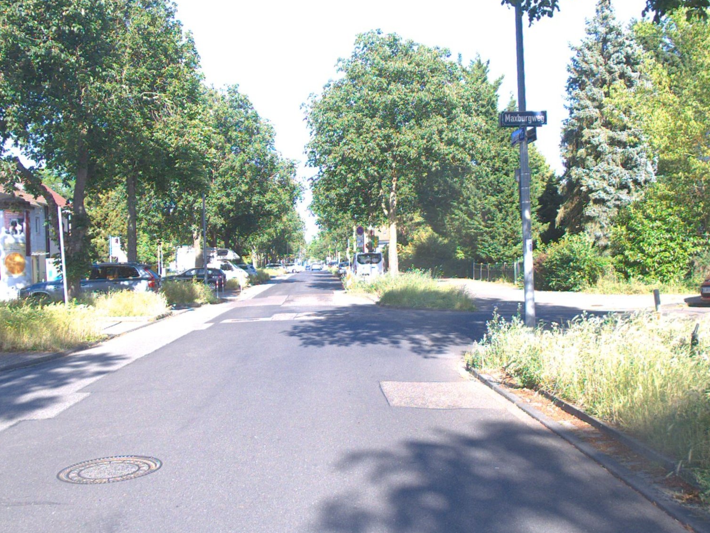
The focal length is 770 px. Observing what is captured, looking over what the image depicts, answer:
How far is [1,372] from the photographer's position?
1220cm

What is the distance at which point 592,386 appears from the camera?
773 centimetres

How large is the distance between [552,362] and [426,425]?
7.00 ft

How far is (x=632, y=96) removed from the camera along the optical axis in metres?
25.5

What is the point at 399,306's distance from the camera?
25675mm

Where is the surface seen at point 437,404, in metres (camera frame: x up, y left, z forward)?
(-1.46, -0.92, 8.51)

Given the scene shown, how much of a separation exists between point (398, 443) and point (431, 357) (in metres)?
6.28

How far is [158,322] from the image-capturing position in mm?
22501

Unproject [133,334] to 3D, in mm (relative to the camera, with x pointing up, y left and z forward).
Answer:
(-1608, 5532, 18937)

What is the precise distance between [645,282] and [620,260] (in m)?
1.87

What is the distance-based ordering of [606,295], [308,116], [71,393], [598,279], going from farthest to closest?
[308,116]
[598,279]
[606,295]
[71,393]

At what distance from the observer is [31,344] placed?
14.7 m

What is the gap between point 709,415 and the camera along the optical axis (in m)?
5.42

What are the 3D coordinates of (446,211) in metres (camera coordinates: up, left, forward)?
(2.99, -5.23, 44.11)

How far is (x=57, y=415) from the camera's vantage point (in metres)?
8.20

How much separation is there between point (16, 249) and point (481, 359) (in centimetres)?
2310

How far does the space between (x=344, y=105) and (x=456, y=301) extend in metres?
13.3

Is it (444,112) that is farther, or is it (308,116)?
(308,116)

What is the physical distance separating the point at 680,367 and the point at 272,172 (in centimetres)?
4764

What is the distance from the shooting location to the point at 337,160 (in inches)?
1290

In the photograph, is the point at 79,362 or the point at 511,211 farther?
the point at 511,211

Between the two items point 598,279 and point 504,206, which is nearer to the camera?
point 598,279

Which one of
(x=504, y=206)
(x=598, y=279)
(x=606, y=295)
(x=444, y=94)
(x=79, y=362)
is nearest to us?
(x=79, y=362)
